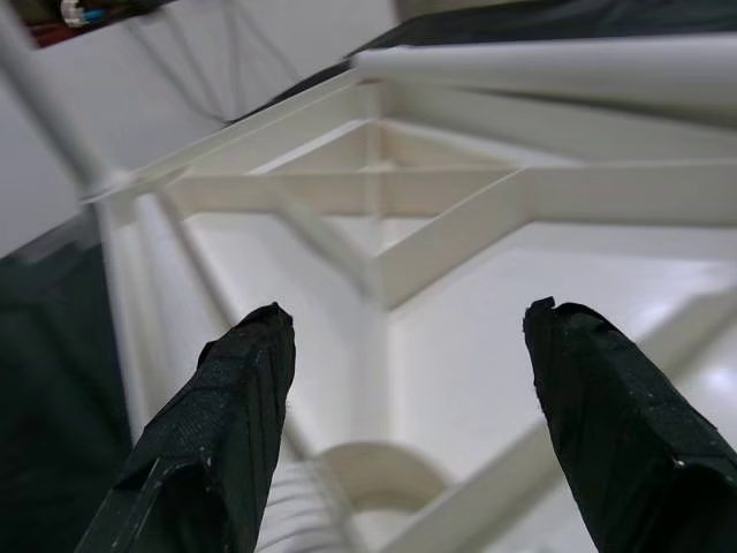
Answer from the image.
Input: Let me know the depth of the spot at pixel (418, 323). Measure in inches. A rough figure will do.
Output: Somewhere near 8 in.
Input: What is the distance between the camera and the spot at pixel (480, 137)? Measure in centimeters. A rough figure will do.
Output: 35 cm, roughly.
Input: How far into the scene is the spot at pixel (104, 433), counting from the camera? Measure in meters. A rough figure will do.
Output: 0.24 m or so.
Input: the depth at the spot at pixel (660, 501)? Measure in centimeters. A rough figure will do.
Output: The depth is 6 cm.
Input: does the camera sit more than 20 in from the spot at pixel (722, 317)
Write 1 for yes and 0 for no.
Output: 0
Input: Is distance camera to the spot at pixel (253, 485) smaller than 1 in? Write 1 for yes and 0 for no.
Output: 0
